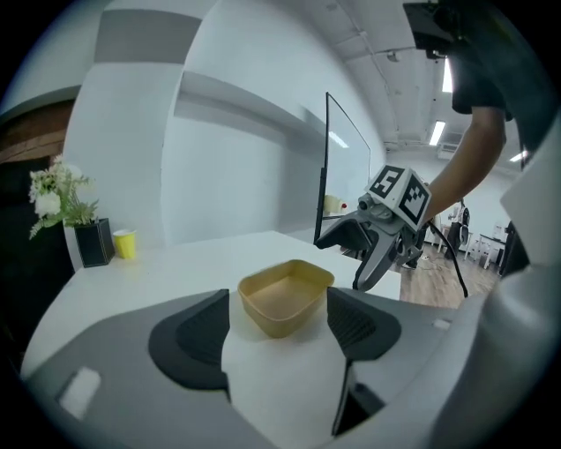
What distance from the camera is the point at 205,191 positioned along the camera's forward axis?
2.032 feet

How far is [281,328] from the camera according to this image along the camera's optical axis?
0.144 meters

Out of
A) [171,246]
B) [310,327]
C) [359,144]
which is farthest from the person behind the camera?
[359,144]

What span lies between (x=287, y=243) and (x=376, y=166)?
3336 millimetres

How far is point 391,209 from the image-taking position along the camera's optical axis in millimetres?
147

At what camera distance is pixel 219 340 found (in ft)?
0.203

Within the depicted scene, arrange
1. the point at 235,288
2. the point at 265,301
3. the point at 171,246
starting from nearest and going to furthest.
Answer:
the point at 265,301
the point at 235,288
the point at 171,246

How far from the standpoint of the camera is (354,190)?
3.997 ft

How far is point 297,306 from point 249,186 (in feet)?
2.355

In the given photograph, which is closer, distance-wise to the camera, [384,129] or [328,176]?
[328,176]

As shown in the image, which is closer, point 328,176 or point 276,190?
point 328,176

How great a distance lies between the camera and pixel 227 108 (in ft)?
1.877

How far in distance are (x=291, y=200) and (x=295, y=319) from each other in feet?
3.130

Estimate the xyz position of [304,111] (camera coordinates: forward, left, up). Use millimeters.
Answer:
(756, -168, 786)

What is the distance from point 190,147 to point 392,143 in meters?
5.184

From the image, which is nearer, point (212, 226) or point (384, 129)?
point (212, 226)

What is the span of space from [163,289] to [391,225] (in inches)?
16.37

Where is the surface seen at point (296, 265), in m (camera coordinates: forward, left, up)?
(0.301, -0.038, -0.097)

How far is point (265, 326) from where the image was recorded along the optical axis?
0.500 feet

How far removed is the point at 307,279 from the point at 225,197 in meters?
0.614

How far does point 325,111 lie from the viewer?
0.920 m

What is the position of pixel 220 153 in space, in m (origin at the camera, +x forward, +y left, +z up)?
(0.625, 0.315, 0.375)

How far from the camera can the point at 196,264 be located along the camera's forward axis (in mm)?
317
